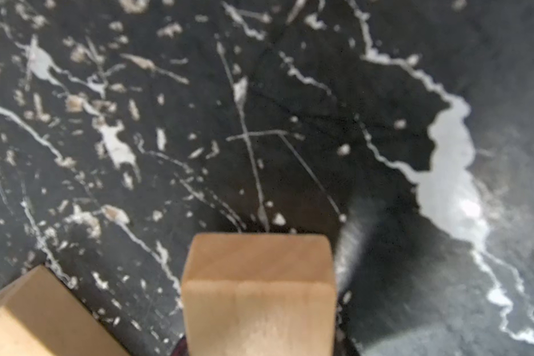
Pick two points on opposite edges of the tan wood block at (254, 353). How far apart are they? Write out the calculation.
Real span: about 2.7 cm
Edges: (189, 353), (332, 353)
Apparent span = 332 - 189 = 143 px
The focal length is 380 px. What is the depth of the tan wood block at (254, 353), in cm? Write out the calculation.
Depth = focal length * real span / apparent span = 380 * 2.7 / 143 = 7.2 cm
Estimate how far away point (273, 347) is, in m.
0.071
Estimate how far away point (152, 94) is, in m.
0.079
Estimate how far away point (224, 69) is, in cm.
7.3
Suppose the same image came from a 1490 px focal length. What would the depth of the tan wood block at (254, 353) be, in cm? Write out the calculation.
Depth = focal length * real span / apparent span = 1490 * 2.7 / 143 = 28.1 cm
